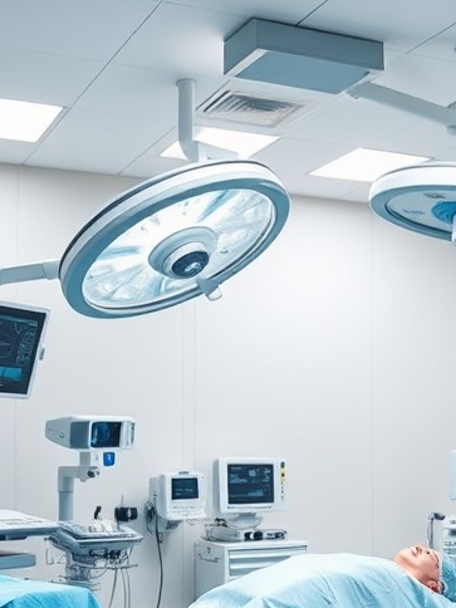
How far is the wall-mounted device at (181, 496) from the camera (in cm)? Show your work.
Opposite edges: (150, 497), (205, 497)
Actual size: about 24.8 cm
Size in pixels = 205 - 150 = 55 px
Focal length: about 1040 px
Depth = focal length * actual size / size in pixels = 1040 * 24.8 / 55 = 468.9 cm
